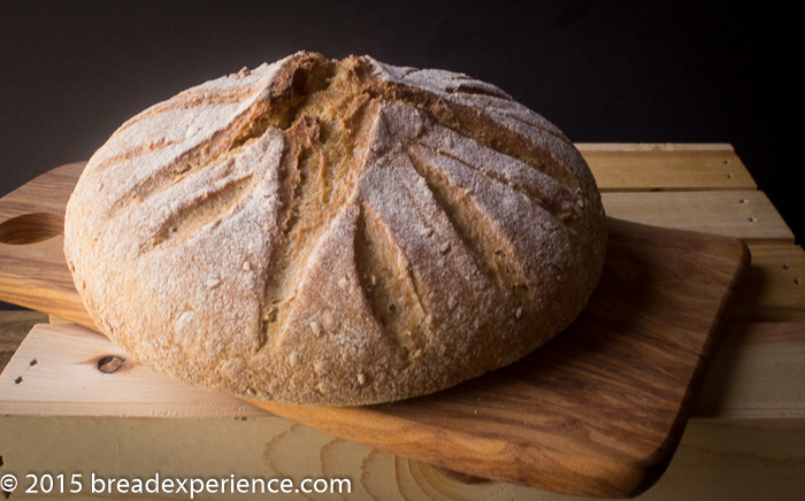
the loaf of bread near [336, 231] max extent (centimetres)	25.0
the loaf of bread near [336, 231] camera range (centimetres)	44.1
